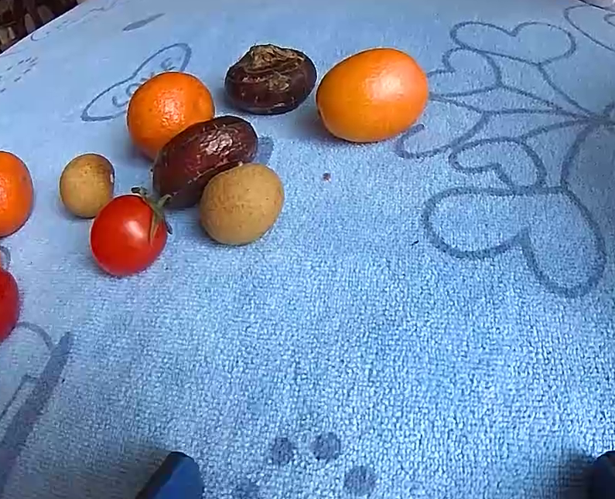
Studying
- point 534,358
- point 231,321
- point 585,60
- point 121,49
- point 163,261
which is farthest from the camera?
point 121,49

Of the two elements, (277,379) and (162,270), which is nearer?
(277,379)

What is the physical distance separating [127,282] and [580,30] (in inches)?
11.59

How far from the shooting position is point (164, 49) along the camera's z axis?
0.975 ft

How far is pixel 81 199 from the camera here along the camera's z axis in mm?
177

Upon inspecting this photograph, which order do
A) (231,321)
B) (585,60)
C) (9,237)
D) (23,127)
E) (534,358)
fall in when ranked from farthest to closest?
1. (23,127)
2. (585,60)
3. (9,237)
4. (231,321)
5. (534,358)

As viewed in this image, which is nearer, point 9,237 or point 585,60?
point 9,237

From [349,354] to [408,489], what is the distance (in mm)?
40

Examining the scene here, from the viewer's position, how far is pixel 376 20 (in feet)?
0.906

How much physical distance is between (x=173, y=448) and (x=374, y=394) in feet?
0.181

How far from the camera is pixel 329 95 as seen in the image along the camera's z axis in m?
0.176

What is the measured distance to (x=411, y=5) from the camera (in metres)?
0.292

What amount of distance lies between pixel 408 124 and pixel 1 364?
177 mm

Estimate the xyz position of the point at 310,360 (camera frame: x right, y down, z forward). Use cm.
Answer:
(0.1, 3.0, 12.5)

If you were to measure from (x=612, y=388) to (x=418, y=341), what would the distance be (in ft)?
0.180

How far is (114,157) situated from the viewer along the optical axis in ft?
0.710

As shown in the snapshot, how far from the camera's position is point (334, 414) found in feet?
0.372

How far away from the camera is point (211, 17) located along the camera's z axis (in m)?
0.327

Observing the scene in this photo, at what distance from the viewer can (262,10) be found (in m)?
0.318

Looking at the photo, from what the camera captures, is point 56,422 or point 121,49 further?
point 121,49

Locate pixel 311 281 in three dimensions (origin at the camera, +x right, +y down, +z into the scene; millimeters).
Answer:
(1, 10, 144)

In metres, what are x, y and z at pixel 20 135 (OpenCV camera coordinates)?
(-0.188, -0.080, 0.263)

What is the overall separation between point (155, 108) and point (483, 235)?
0.445ft
